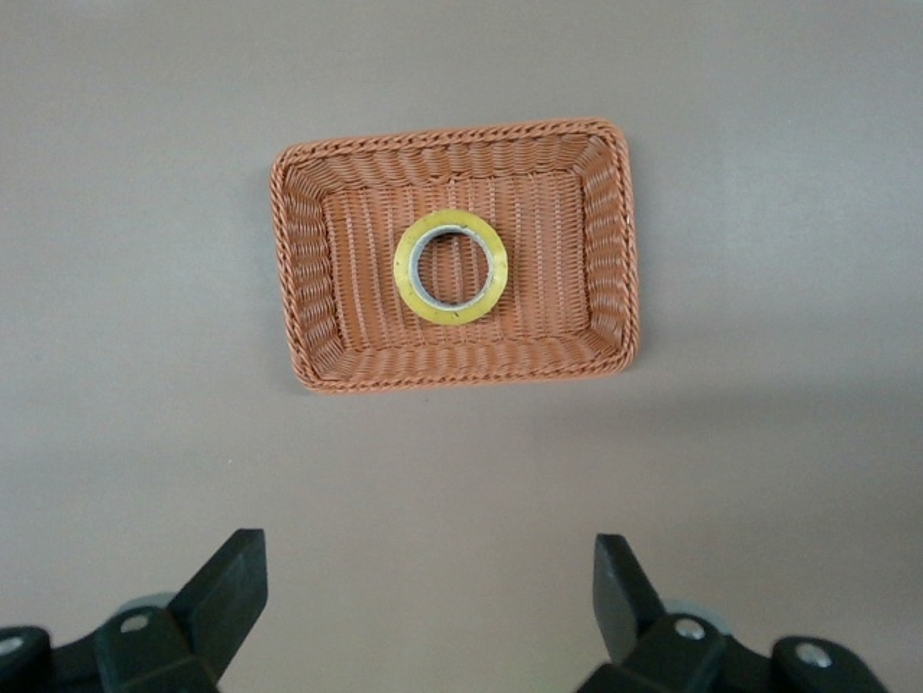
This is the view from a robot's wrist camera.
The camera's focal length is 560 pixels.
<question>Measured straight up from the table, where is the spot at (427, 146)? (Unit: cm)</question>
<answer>5.6 cm</answer>
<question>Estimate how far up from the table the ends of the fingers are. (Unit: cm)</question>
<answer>45.2 cm</answer>
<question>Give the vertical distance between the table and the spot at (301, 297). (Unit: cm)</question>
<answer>4.8 cm</answer>
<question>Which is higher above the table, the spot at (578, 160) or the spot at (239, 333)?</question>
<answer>The spot at (578, 160)</answer>
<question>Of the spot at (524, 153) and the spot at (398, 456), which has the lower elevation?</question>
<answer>The spot at (398, 456)</answer>
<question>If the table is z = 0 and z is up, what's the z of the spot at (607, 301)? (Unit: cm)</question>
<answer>3.2 cm</answer>
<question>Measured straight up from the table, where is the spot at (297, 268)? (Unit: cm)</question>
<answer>4.7 cm</answer>
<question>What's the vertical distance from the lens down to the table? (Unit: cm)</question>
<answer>60.7 cm</answer>
